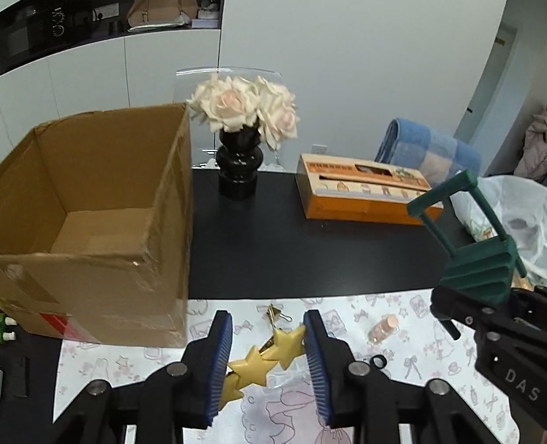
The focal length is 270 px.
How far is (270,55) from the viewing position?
104.8cm

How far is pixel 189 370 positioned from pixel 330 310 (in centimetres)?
37.5

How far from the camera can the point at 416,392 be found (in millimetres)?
61

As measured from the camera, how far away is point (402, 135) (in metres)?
0.775

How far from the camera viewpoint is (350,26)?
96.1cm

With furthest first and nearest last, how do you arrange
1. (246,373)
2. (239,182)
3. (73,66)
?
(73,66)
(239,182)
(246,373)

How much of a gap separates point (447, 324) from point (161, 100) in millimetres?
1332

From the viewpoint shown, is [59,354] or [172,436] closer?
[172,436]

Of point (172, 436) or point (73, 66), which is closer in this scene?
point (172, 436)

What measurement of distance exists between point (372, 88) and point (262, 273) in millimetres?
1208

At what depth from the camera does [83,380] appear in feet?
0.860

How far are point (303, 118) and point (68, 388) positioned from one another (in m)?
1.383

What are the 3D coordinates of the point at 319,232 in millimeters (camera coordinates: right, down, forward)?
(90, 19, 526)

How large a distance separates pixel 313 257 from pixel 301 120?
102.7 cm

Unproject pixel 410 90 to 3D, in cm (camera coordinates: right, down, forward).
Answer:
(73.4, -72.8, 121.3)

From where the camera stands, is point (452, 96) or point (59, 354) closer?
point (59, 354)

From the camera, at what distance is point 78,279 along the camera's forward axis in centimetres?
18.5

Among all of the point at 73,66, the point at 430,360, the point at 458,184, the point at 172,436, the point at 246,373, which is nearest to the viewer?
the point at 172,436

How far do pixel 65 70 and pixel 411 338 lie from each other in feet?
5.262

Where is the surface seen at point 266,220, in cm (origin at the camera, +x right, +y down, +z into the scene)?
(-1.4, -0.4, 52.8)

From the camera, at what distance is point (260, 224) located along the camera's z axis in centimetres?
51.8

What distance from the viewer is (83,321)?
0.247 m

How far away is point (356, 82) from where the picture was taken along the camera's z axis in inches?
46.49
